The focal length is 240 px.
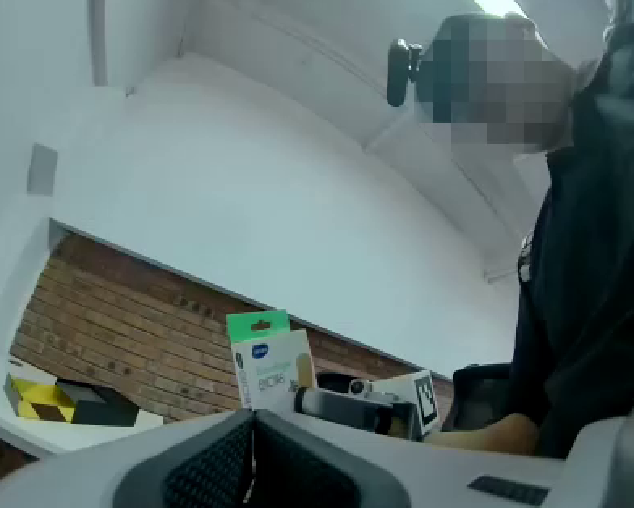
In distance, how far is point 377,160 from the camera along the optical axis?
2368 mm

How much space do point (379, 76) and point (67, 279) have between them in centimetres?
244.1

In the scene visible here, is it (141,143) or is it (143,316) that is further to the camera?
(141,143)

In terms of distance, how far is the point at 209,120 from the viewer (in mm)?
1425

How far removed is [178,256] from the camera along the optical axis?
1011 millimetres

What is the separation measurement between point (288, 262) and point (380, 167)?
5.037ft

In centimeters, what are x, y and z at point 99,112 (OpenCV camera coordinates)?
(-100.6, -76.2, 83.5)

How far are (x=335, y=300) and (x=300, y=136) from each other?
4.148 ft

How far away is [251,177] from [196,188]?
35.7 centimetres

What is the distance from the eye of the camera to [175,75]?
142.0cm

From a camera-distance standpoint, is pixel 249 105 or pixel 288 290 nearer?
pixel 288 290

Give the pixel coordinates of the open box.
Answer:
(65, 403)

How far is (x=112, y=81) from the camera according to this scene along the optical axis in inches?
35.97

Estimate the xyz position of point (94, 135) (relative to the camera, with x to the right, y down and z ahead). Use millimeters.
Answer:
(-1063, -661, 866)

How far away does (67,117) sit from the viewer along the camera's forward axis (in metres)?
0.694

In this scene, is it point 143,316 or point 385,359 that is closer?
point 143,316

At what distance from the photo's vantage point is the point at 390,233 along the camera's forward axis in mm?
2018

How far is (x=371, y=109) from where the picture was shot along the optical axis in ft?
6.592
